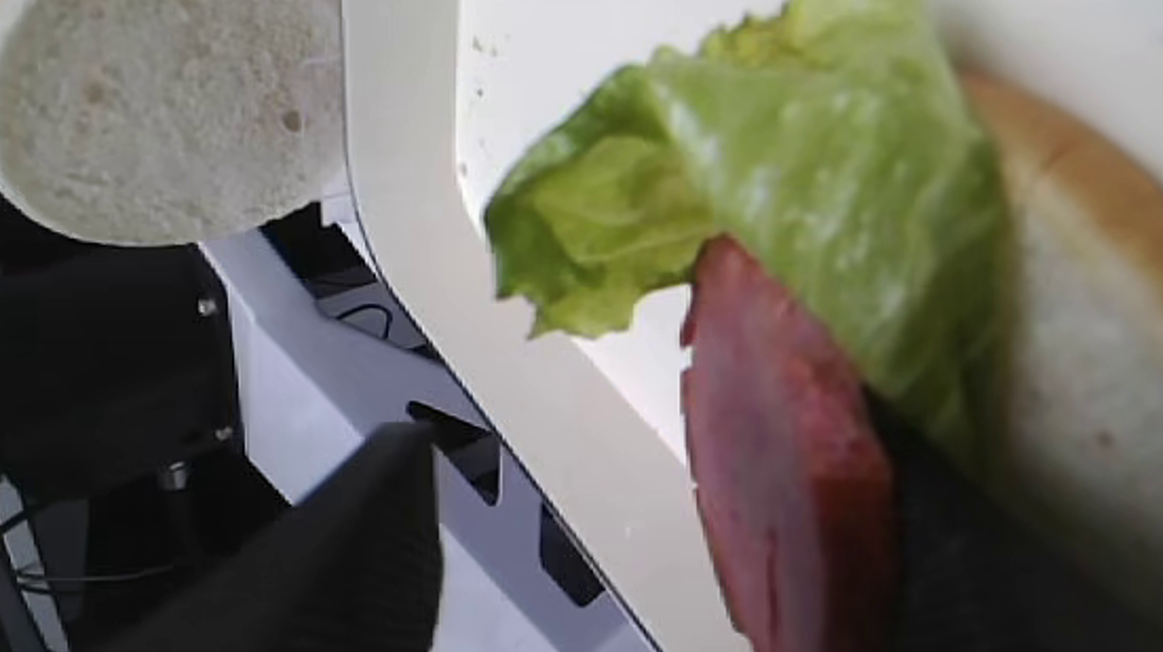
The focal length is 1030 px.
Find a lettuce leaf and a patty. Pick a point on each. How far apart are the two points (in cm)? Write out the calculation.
Lettuce leaf: pixel (792, 190), depth ~ 10.4 cm
Patty: pixel (784, 528), depth ~ 11.2 cm
Offset across the image ~ 3.6 cm
Depth offset = 11.2 - 10.4 = 0.8 cm
Straight-line distance = sqrt(offset across the image**2 + depth offset**2) = sqrt(3.6**2 + 0.8**2) = 3.7 cm
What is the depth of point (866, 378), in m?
0.106
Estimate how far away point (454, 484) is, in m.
0.431
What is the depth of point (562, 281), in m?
0.131
